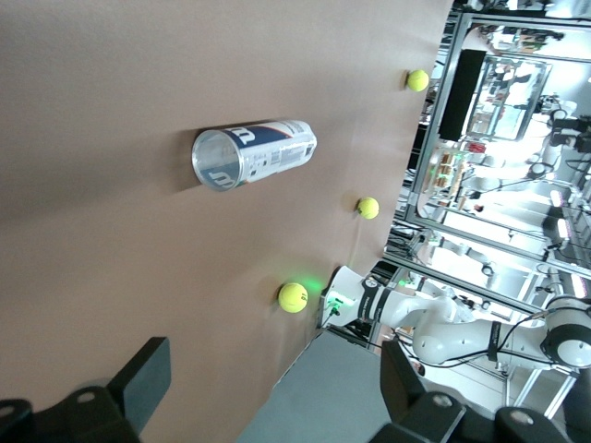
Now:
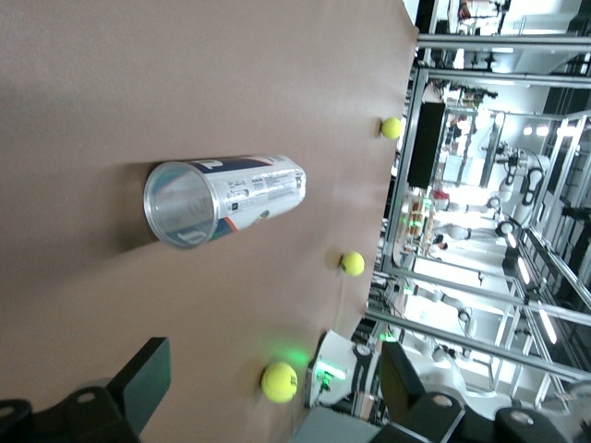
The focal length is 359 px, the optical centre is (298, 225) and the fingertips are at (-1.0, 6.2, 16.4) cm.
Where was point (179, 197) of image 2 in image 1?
[216, 155]
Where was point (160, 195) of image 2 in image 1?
[203, 153]
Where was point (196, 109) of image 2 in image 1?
[230, 83]
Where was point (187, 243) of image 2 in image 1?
[222, 187]
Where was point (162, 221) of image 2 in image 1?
[204, 171]
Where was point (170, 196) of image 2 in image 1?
[210, 153]
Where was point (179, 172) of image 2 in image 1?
[216, 138]
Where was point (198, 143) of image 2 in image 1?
[231, 109]
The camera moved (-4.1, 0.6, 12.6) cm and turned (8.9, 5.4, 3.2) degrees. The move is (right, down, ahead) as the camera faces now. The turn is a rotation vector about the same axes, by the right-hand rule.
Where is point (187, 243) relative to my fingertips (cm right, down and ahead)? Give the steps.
Match in image 1: (222, 187)
Lens distortion: small
With the camera's turn undone = (222, 187) rotated by (-8.9, -5.4, -3.2) degrees = (186, 248)
Disparity in y = 248 - 243 = 5 px, too small to triangulate
Depth ≈ 31.7 cm
Right of the camera = (x - centre x) · depth / focal length = (187 - 298) · 31.7 / 359 = -9.8 cm
Down from the camera = (y - centre y) · depth / focal length = (243 - 225) · 31.7 / 359 = 1.6 cm
Offset = (right, down, depth) - fingertips = (-9.8, 1.6, 31.7) - (-1.0, 6.2, 16.4) = (-8.8, -4.6, 15.3) cm
Between the fingers? no
